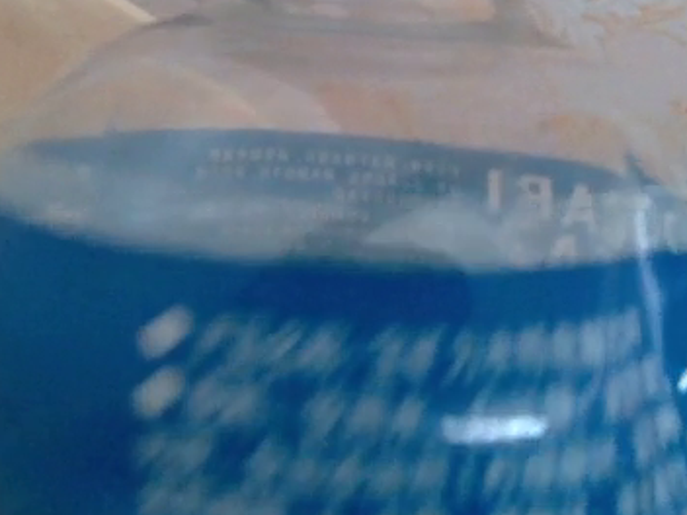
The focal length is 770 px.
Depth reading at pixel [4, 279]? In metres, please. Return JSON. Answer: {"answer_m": 0.064}
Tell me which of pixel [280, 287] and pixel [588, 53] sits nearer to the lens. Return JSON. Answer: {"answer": "pixel [280, 287]"}
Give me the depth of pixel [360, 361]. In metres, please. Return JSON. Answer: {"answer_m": 0.055}
